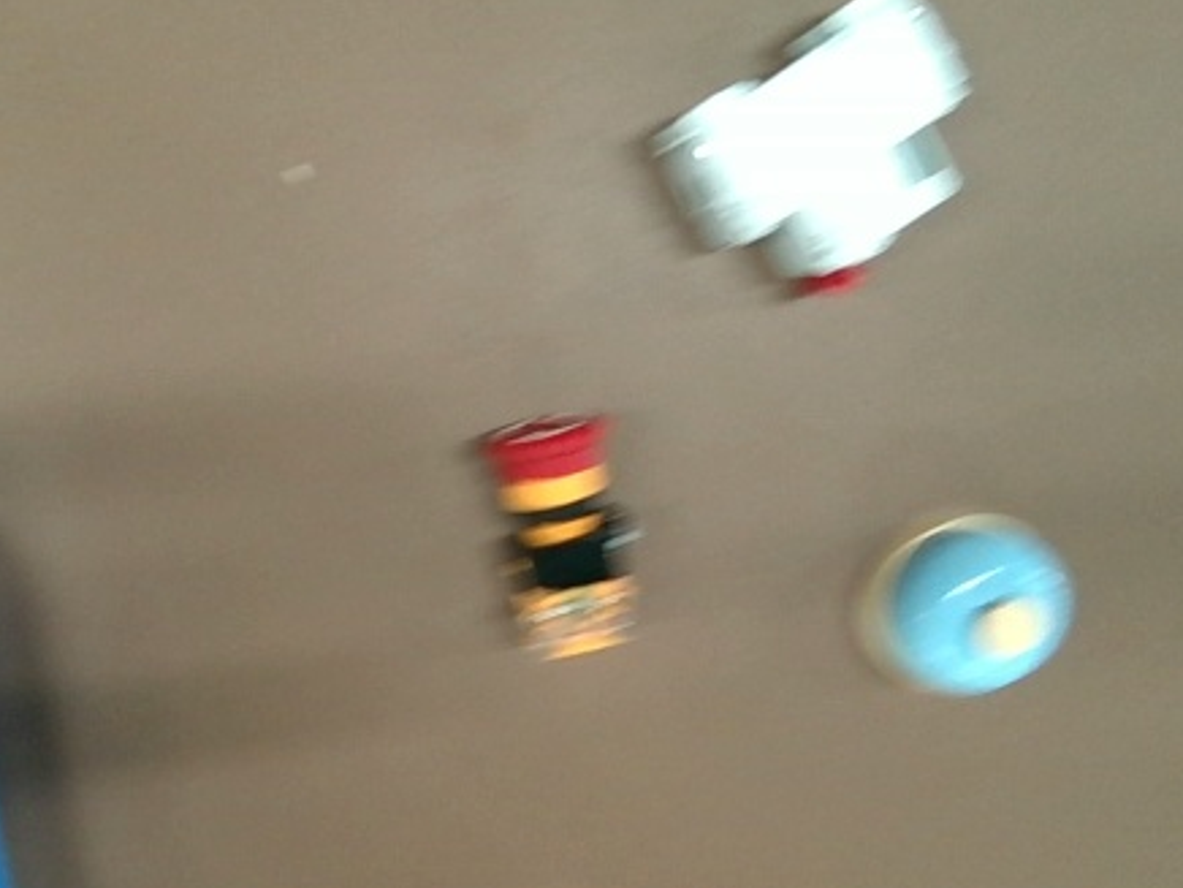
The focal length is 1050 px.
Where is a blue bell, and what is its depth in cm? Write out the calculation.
Pixel: (970, 609)
Edge pixels: (926, 531), (1003, 686)
Apparent span = √((1003 − 926)² + (686 − 531)²) = 173 px
Real span ≈ 5.9 cm
Distance = focal length × real span ÷ apparent span = 1050 × 5.9 ÷ 173 = 35.8 cm
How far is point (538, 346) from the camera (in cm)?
35.9
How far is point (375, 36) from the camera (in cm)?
33.6
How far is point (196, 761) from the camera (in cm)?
38.3
